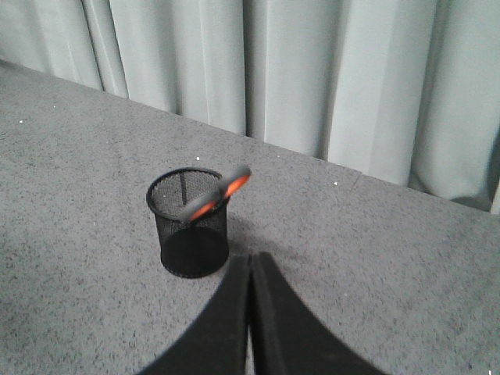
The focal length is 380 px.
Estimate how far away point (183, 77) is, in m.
0.714
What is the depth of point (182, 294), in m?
0.416
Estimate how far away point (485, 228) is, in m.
0.508
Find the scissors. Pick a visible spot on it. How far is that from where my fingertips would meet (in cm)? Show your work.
Where the fingertips would meet: at (255, 283), depth ≈ 11.7 cm
Scissors: at (230, 183), depth ≈ 36.3 cm
Forward = object depth − fingertip depth = 36.3 − 11.7 = 24.6 cm
Right of the fingertips ≈ -2.2 cm
Down from the fingertips ≈ -2.7 cm
Straight-line distance = √(forward² + right² + down²) = √(24.6² + (-2.2)² + (-2.7)²) = 24.8 cm
